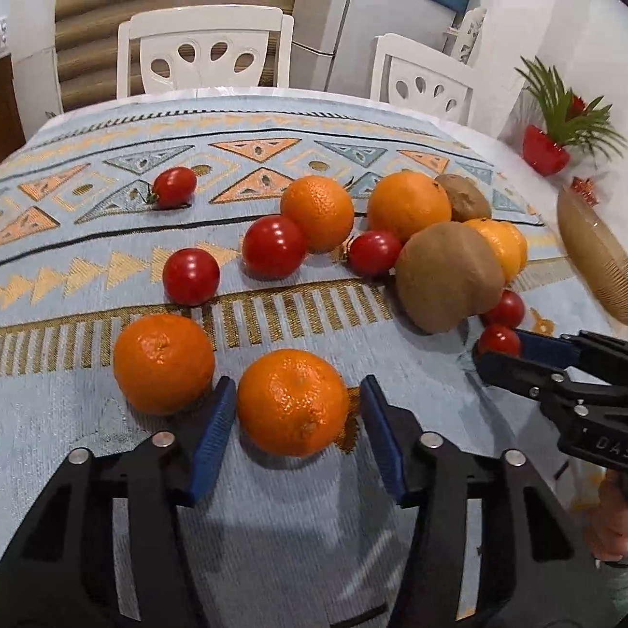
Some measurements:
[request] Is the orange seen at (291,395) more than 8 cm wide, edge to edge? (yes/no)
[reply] no
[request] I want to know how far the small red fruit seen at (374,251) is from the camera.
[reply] around 16.1 cm
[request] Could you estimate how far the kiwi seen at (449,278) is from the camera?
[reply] around 13.1 cm
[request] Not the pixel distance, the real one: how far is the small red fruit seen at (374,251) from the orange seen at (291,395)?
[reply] around 10.0 cm
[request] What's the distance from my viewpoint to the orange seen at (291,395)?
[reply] around 9.6 cm
